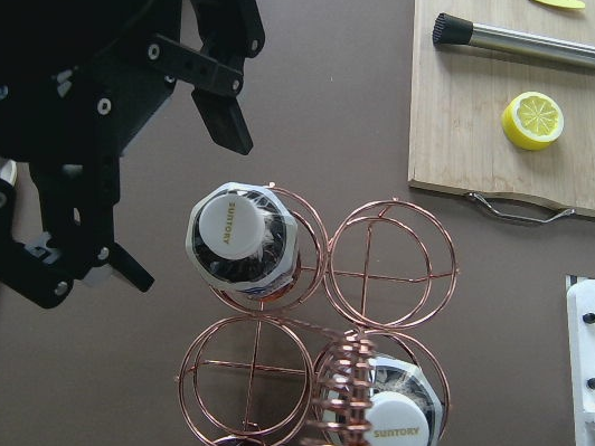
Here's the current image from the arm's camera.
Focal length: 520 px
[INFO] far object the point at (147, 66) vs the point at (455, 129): point at (455, 129)
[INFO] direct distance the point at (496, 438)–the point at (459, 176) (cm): 25
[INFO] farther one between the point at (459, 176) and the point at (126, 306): point at (459, 176)
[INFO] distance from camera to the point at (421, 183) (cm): 52
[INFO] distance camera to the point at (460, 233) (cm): 52
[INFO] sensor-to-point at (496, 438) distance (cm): 47
